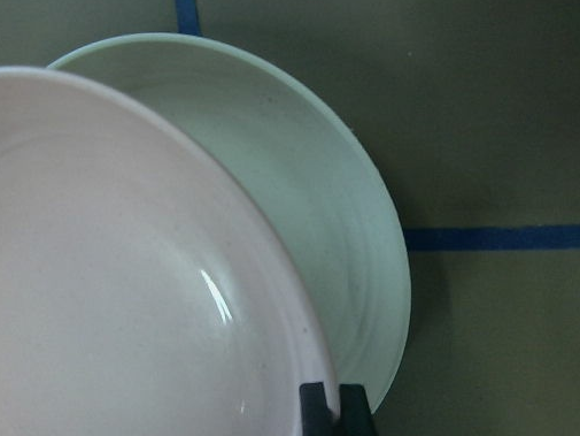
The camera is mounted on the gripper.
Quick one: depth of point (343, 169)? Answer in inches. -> 8.0 inches
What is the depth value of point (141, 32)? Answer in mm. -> 204 millimeters
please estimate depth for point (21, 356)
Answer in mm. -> 201 millimeters
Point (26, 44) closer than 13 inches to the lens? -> yes
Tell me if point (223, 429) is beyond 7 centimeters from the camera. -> yes
